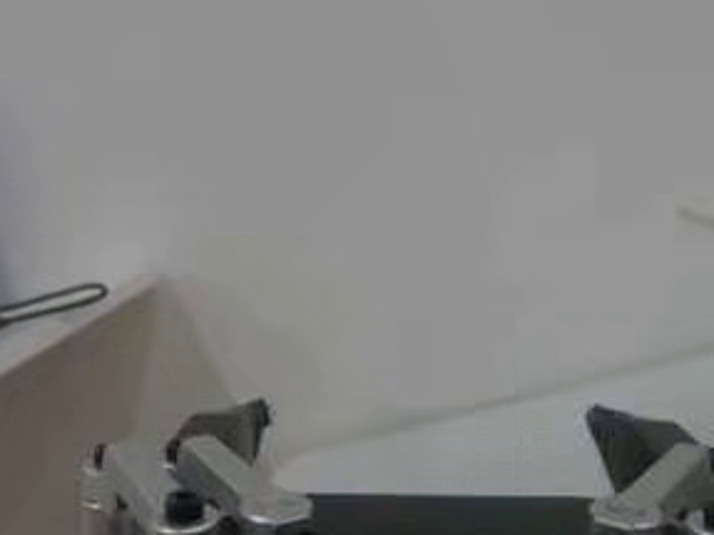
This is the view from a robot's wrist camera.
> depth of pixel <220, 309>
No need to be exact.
79 cm
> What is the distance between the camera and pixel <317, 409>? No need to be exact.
79 cm
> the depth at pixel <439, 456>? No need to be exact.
68 cm
